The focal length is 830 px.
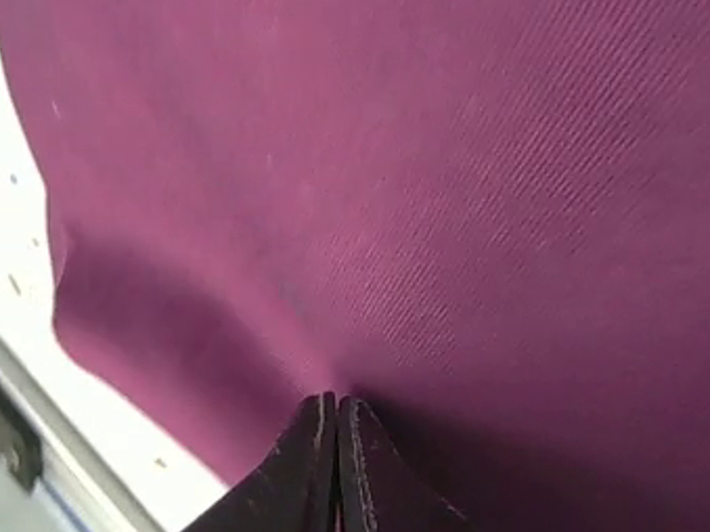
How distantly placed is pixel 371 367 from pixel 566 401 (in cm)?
3.5

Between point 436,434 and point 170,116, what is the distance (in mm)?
77

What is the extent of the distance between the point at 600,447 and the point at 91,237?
136 millimetres

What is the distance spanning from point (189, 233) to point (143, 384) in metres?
0.050

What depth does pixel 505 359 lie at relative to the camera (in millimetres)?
119

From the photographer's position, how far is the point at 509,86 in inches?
4.09

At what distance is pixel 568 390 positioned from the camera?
0.378ft

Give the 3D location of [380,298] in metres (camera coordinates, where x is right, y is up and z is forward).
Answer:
(0.004, -0.005, 0.131)

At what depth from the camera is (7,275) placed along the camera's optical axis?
378 millimetres

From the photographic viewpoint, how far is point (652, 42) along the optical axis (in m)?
0.091

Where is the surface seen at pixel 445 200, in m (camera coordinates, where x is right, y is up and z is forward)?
(0.013, 0.009, 0.116)

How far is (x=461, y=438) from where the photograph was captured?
0.423 ft

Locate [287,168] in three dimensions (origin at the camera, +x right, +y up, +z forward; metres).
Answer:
(-0.011, 0.016, 0.138)

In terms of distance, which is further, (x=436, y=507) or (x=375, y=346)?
(x=375, y=346)

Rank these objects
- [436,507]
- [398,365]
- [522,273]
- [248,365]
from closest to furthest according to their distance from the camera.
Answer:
[436,507]
[522,273]
[398,365]
[248,365]

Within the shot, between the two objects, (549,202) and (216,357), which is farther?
(216,357)

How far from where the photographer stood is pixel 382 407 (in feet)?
0.458

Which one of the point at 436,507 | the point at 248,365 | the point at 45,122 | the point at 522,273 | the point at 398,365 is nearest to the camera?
the point at 436,507

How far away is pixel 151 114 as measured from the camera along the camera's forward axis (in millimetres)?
162

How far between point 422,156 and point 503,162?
13 mm

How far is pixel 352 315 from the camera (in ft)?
0.450

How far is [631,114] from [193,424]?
13.1 cm
